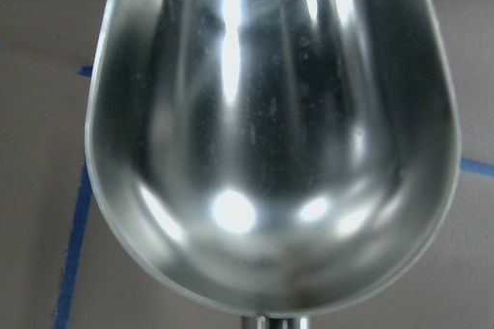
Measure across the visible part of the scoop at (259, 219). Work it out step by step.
Physical size ≈ 10.8 cm
Edge pixels: (107, 219), (441, 219)
Size in pixels = 441 − 107 = 334 px
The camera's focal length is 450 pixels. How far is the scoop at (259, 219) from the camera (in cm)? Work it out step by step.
Distance = focal length × physical size / size in pixels = 450 × 10.8 / 334 = 14.6 cm
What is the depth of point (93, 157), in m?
0.14
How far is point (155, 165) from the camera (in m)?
0.16
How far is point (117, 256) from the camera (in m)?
0.34
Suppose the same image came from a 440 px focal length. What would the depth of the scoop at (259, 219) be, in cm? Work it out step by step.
Distance = focal length × physical size / size in pixels = 440 × 10.8 / 334 = 14.2 cm
